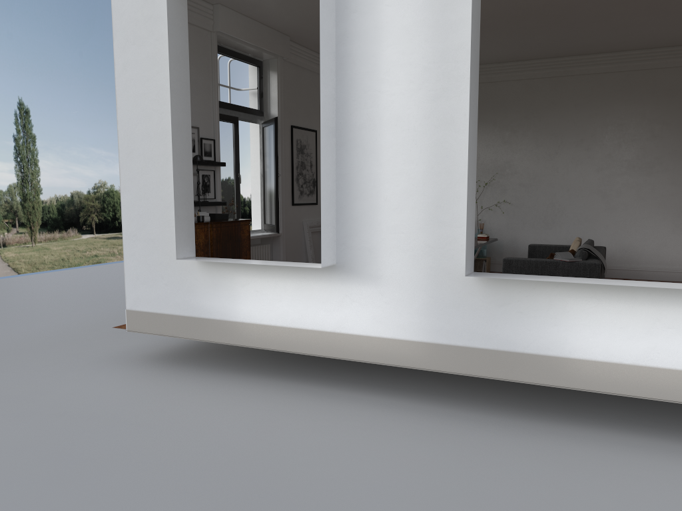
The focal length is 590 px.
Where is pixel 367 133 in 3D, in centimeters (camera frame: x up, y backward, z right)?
(119, -520, 24)

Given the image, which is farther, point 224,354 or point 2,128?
point 2,128

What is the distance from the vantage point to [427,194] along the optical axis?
198 inches

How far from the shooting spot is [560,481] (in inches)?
157

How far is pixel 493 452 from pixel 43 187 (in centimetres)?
818

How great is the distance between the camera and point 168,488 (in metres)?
3.91

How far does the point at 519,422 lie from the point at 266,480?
7.42ft

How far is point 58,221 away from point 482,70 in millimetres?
8121

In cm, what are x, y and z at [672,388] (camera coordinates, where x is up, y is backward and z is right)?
(-89, -439, 246)

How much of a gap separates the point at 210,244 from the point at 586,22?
6279 mm

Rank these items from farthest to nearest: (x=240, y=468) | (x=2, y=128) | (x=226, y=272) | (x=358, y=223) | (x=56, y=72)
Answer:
(x=56, y=72), (x=2, y=128), (x=226, y=272), (x=358, y=223), (x=240, y=468)

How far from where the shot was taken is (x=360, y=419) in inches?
200

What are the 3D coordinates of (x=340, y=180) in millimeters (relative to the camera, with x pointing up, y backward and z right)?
(798, -5363, -3)

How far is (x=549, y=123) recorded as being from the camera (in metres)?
11.0

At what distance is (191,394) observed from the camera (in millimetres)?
5737

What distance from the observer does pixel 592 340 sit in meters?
4.60

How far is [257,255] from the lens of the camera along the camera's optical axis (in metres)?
9.26

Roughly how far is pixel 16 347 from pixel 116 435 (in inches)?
142

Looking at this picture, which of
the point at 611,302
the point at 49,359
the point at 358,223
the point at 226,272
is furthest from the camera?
the point at 49,359

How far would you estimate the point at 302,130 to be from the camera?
33.1 ft

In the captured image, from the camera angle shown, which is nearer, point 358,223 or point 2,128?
point 358,223

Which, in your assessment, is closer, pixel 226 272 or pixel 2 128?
pixel 226 272

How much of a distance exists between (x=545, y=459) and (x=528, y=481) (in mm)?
401
